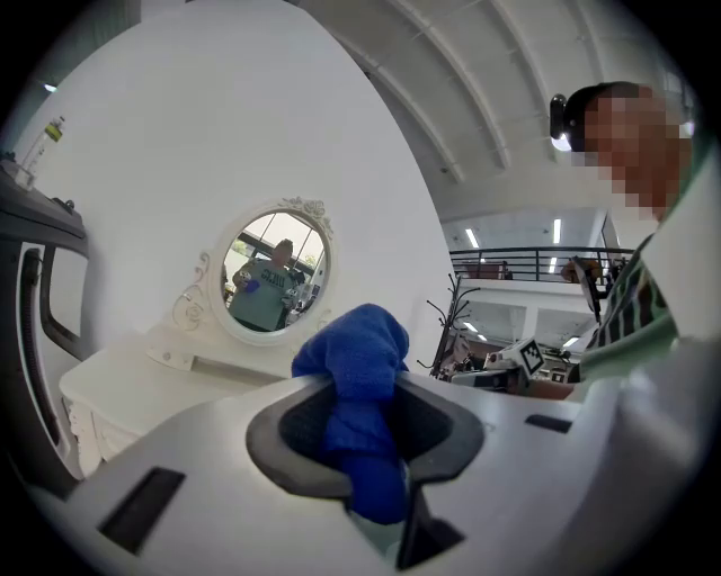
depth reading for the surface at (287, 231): 744 mm
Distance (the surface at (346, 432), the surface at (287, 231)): 826 mm
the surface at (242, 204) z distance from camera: 579 mm
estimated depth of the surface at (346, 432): 70 mm
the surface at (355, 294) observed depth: 993 mm
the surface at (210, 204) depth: 504 mm
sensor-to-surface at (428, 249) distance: 1507 mm
